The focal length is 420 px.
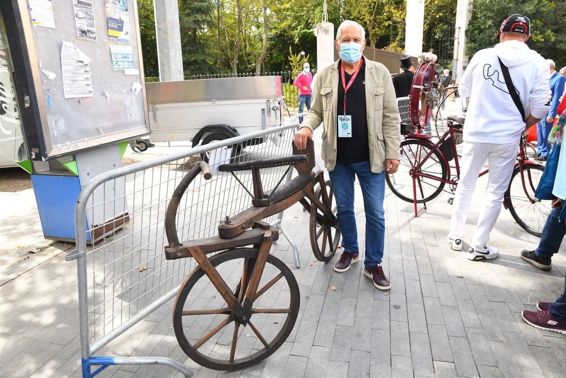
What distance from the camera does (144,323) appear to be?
3154mm

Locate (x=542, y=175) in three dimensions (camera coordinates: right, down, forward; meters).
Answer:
(2.10, -0.11, 3.39)

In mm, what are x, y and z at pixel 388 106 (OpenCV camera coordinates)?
(822, -643, 3258)

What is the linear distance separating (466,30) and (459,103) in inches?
921

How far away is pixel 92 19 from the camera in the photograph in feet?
13.8

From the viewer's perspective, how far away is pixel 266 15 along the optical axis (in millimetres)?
28797

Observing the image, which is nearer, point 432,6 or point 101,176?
point 101,176

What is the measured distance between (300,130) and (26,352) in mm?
2481

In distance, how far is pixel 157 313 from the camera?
3.28 meters

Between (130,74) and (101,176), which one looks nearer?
(101,176)

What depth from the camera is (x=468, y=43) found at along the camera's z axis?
27.8m

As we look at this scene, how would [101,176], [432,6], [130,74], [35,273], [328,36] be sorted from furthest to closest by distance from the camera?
1. [432,6]
2. [328,36]
3. [130,74]
4. [35,273]
5. [101,176]

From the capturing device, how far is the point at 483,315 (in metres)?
3.12

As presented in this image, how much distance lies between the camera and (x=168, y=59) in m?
9.46

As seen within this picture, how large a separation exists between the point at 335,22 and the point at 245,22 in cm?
757

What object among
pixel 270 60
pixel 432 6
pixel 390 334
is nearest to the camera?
pixel 390 334

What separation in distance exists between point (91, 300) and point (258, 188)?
1.88 meters

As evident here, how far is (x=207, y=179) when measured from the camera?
2055mm

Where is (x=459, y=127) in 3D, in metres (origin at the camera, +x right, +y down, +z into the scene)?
(2.04, -0.71, 4.85)

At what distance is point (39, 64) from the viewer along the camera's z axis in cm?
359

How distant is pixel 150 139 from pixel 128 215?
7022mm

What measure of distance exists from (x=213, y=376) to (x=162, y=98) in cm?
698

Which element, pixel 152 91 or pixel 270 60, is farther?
pixel 270 60
